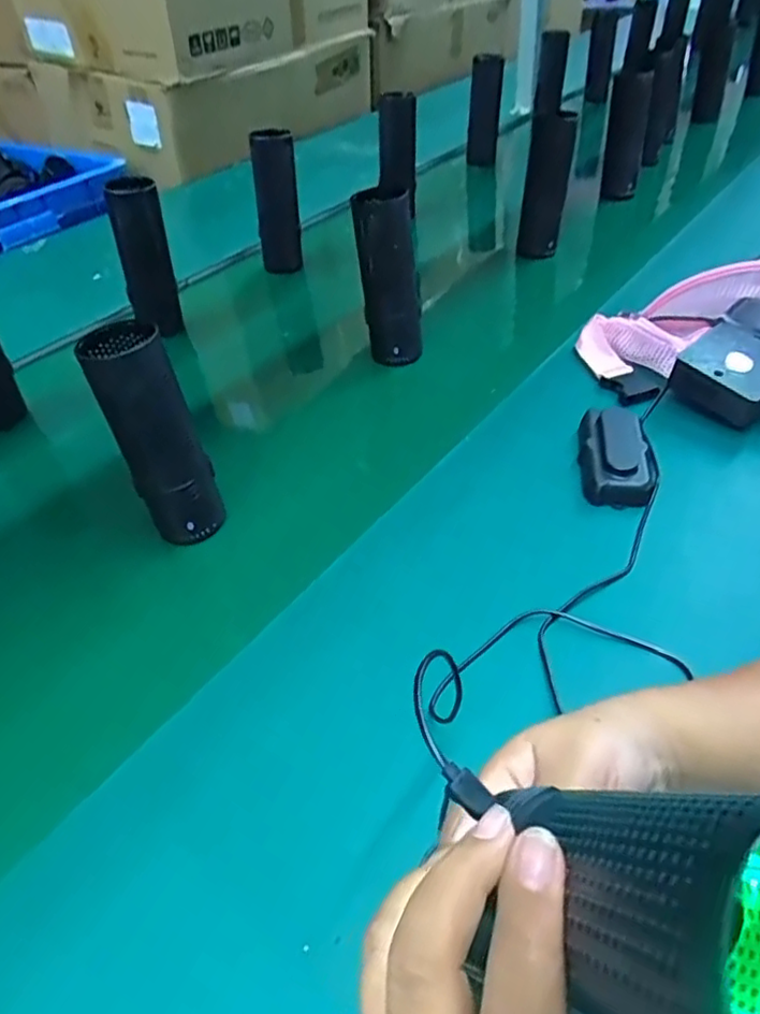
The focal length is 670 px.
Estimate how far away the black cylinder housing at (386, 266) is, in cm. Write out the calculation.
Endpoints: (377, 187), (400, 366)
Physical size ≈ 18.1 cm
Size in the image = √((400 − 377)² + (366 − 187)²) = 180 px
Depth = focal length × physical size ÷ size in the image = 670 × 18.1 ÷ 180 = 67.4 cm
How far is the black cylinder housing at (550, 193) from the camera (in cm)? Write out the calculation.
Endpoints: (556, 111), (537, 259)
Physical size ≈ 19.2 cm
Size in the image = √((556 − 537)² + (259 − 111)²) = 149 px
Depth = focal length × physical size ÷ size in the image = 670 × 19.2 ÷ 149 = 86.3 cm
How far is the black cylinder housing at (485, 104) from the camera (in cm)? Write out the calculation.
Endpoints: (489, 53), (479, 167)
Physical size ≈ 20.0 cm
Size in the image = √((489 − 479)² + (167 − 53)²) = 114 px
Depth = focal length × physical size ÷ size in the image = 670 × 20.0 ÷ 114 = 117.5 cm
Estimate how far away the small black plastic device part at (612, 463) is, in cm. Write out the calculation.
Endpoints: (616, 405), (616, 508)
Physical size ≈ 8.4 cm
Size in the image = 508 − 405 = 103 px
Depth = focal length × physical size ÷ size in the image = 670 × 8.4 ÷ 103 = 54.6 cm
